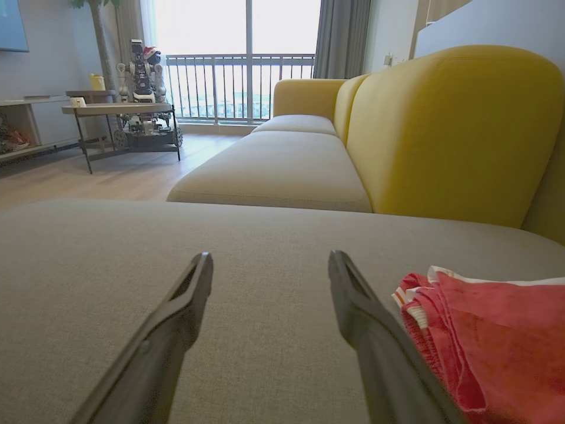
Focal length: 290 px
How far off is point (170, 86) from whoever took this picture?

415.1 cm from the camera.

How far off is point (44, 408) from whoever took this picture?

19.9 cm from the camera.

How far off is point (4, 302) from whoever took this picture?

28.3 cm from the camera.

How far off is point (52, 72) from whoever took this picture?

276.1 cm from the camera.

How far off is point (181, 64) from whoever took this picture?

409.1 cm from the camera.

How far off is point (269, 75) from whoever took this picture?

405.2 cm from the camera.

